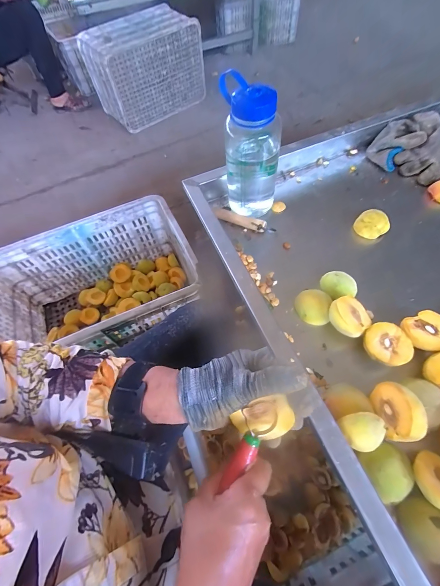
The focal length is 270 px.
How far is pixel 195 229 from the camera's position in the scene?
105.6 cm

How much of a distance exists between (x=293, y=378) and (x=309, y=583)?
1.348 feet

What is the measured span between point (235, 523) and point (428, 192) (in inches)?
25.73

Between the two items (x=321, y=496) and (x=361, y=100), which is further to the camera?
(x=361, y=100)

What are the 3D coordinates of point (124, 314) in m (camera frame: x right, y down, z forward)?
(-0.214, 0.049, 0.597)

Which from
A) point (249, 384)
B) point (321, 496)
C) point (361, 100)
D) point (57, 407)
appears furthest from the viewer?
point (361, 100)

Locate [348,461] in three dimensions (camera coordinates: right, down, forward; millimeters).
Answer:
(140, 184, 291)

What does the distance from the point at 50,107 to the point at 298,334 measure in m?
1.963

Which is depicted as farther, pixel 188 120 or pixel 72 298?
pixel 188 120

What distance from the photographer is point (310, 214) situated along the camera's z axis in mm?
536

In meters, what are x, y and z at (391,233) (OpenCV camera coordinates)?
(0.328, -0.115, 0.510)

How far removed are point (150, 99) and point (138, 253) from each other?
93.4 centimetres

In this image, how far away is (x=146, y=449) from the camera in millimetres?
247

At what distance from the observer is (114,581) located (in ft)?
0.679

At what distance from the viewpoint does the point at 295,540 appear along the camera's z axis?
46.0 cm

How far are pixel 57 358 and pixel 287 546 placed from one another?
50.4cm

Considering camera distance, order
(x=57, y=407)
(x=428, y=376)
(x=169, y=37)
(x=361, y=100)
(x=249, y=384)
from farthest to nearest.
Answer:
(x=361, y=100) → (x=169, y=37) → (x=428, y=376) → (x=57, y=407) → (x=249, y=384)

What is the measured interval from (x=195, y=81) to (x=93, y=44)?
50.3 centimetres

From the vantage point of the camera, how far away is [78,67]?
4.802 ft

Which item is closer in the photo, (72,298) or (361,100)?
(72,298)

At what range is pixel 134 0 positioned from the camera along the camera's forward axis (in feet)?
3.964

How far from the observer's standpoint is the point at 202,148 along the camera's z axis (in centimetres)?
135.7

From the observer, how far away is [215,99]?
134.6 cm
